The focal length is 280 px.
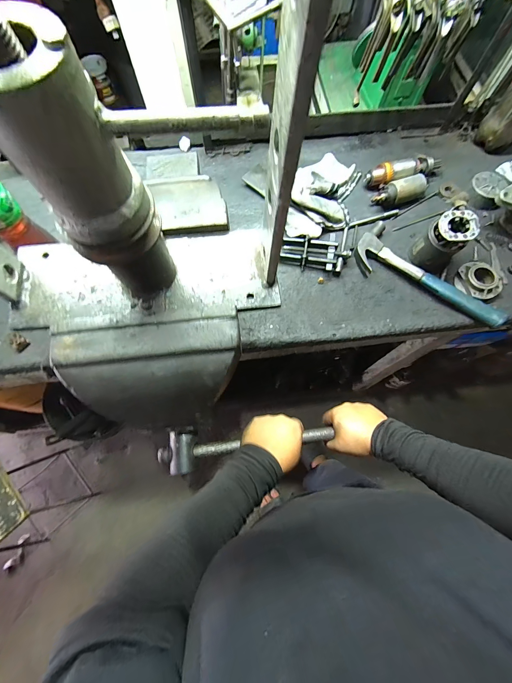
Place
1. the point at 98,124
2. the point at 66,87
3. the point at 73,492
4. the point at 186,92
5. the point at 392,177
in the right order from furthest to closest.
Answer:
1. the point at 73,492
2. the point at 186,92
3. the point at 392,177
4. the point at 98,124
5. the point at 66,87

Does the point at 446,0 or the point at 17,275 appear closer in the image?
the point at 17,275

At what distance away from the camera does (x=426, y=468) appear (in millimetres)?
344

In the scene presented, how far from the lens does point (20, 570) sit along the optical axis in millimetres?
1125

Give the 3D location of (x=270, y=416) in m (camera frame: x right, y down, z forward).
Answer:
(0.023, 0.116, 0.424)

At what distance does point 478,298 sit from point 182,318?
2.087ft

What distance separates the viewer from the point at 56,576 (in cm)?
112.9

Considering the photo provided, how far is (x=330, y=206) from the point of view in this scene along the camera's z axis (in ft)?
2.076

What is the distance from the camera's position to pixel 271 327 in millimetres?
583

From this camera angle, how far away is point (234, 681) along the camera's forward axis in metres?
0.152

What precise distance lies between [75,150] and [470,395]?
5.759ft

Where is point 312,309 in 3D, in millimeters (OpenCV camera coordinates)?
(123, -70, 610)

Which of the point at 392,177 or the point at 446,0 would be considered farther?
the point at 392,177

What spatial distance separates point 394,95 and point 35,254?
102.5 centimetres

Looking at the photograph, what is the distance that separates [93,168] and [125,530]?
1460mm

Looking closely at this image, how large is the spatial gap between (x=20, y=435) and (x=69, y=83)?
1576mm

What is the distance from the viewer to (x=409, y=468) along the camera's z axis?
36.2 cm

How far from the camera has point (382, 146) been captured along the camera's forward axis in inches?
30.45

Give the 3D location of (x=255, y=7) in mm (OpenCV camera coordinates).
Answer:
(-1, -533, 449)

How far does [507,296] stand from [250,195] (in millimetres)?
629

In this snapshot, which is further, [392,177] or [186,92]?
[186,92]

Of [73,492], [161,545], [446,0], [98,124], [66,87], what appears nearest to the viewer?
[66,87]

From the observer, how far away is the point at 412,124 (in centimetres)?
77.6
